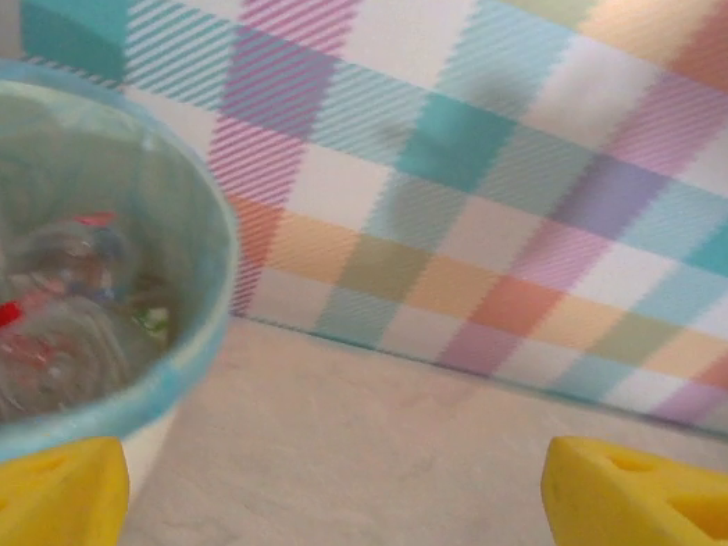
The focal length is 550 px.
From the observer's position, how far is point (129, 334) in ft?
0.86

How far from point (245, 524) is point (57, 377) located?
0.33 metres

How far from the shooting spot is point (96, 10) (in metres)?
0.43

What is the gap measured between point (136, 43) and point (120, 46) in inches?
0.61

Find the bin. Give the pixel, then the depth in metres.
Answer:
(193,342), 0.267 metres

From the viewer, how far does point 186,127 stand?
0.51 m

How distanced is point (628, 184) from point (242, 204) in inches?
15.49

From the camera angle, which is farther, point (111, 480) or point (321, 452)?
point (321, 452)

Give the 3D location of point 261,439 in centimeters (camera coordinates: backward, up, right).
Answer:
(-56.9, -17.4, -10.7)

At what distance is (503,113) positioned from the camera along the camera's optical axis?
50.0 centimetres

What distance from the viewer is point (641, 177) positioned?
551mm

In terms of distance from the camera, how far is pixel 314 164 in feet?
1.76

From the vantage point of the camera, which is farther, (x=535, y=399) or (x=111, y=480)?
(x=535, y=399)

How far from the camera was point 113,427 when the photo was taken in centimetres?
23.3

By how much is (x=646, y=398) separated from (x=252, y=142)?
67.2 centimetres

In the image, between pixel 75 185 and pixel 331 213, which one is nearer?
pixel 75 185

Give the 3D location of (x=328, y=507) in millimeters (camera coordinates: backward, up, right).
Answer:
(-548, -235, -36)

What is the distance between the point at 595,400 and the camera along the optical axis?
0.82 metres
